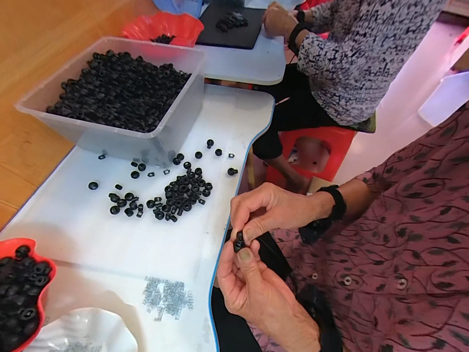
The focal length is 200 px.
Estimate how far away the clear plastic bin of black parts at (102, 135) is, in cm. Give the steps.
Edges: (15, 106), (202, 106)
Actual size ≈ 45.9 cm
Size in pixels = 202 − 15 = 187 px
Depth = focal length × actual size / size in pixels = 200 × 45.9 / 187 = 49.1 cm
